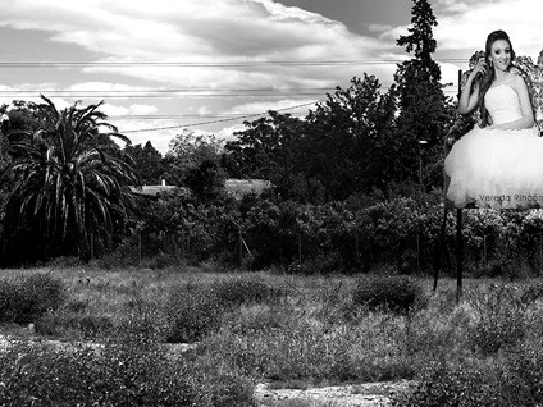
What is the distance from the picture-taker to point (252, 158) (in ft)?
253

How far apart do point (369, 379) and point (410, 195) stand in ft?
85.6

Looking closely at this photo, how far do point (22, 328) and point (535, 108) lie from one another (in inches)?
437

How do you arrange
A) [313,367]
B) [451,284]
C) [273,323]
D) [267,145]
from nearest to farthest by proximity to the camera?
[313,367]
[273,323]
[451,284]
[267,145]

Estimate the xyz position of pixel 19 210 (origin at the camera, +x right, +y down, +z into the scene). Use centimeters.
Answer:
(-1136, 32, 4486)

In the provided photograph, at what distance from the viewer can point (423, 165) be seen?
4593 cm

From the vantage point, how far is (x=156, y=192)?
53394mm

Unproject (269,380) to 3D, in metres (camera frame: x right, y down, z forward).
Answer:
(-0.02, 2.18, 11.89)

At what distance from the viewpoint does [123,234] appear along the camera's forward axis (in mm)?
46180

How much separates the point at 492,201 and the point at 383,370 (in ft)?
29.0

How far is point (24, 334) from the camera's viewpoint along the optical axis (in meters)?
16.3

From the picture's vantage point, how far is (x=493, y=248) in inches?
1178

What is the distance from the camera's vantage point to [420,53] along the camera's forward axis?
195 feet

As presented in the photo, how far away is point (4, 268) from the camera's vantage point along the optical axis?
43441mm

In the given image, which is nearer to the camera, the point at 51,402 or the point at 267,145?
the point at 51,402

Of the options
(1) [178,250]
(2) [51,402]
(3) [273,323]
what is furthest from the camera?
(1) [178,250]

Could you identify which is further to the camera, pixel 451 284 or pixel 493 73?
pixel 451 284

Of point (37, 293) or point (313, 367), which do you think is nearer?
point (313, 367)

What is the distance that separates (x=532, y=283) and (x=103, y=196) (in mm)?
29046

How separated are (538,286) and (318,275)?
1277 cm

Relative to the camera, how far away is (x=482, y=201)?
19.9 meters

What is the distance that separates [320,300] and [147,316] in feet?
14.4

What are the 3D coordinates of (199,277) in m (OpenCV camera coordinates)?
(-2.24, 2.29, 30.33)
